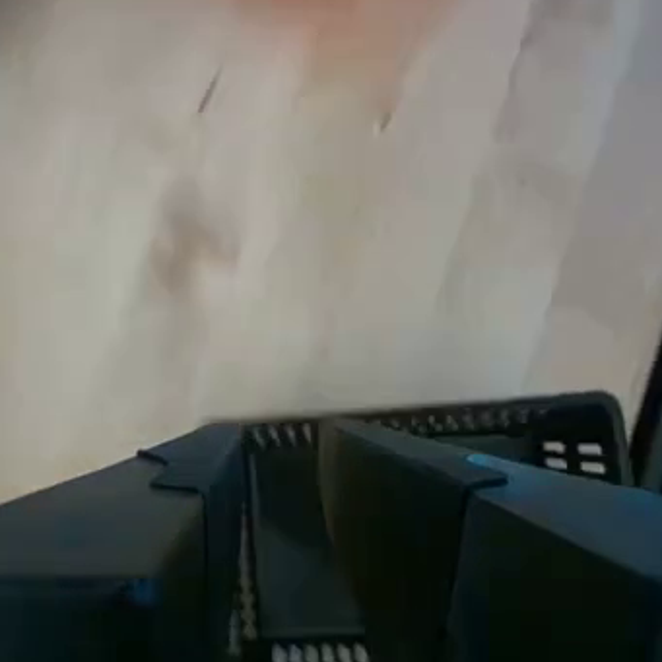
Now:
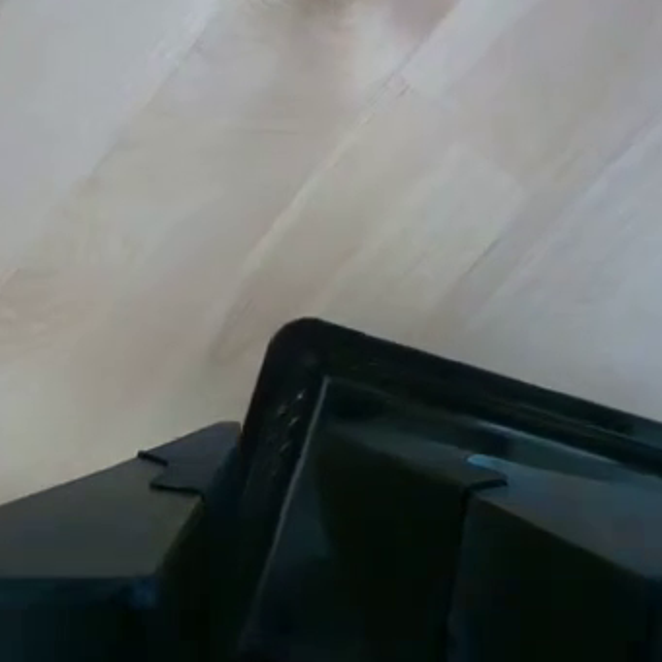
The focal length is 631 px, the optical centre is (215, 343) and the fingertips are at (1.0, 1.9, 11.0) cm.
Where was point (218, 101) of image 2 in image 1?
[141, 332]
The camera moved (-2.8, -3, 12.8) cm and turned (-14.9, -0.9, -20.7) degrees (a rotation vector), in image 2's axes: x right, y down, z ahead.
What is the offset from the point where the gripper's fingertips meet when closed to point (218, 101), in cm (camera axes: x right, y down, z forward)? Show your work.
Match in image 1: (141, 332)
Lens distortion: small
Without the rotation = (141, 332) rotated by (14.9, 0.9, 20.7) degrees = (187, 142)
Parallax in y = 142 - 101 = 41 px
Pixels from centre = 142 - 343 = -201 px
Depth = (focal length * move down - pixels from centre * move ahead) / parallax = (631 * (-3) - (-201) * 12.8) / 41 = (-1893 - (-2572.8)) / 41 = 679.8 / 41 = 16.6 cm
Right of the camera = (x - centre x) * depth / focal length = (218 - 215) * 16.6 / 631 = 0.1 cm
Down from the camera = (y - centre y) * depth / focal length = (101 - 343) * 16.6 / 631 = -6.4 cm
From the fingertips = (right, down, depth) - fingertips = (0.1, -6.4, 16.6) - (1.0, 1.9, 11.0) = (-0.9, -8.3, 5.6) cm
Between the fingers? no
